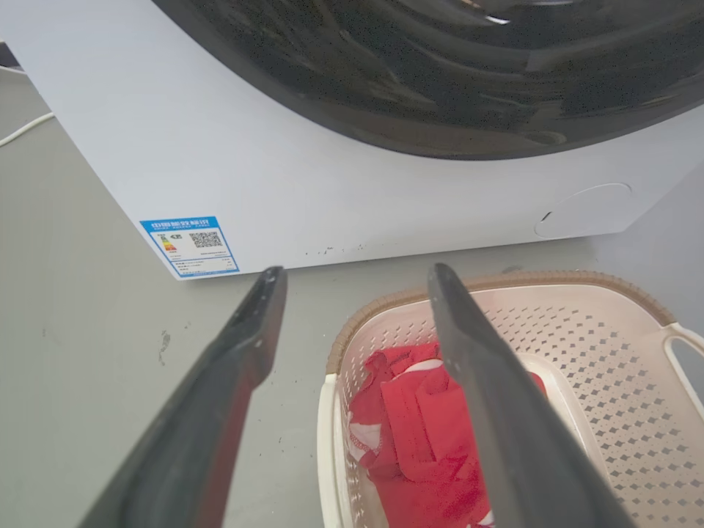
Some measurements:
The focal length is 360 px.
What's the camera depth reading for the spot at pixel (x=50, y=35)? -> Depth: 199 mm.
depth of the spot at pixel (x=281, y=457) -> I'd estimate 377 mm.
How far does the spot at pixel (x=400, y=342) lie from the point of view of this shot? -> I'd say 369 mm.
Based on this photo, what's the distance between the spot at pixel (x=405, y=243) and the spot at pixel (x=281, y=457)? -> Somewhere around 274 mm.
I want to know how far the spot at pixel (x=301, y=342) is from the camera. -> Somewhere near 443 mm.
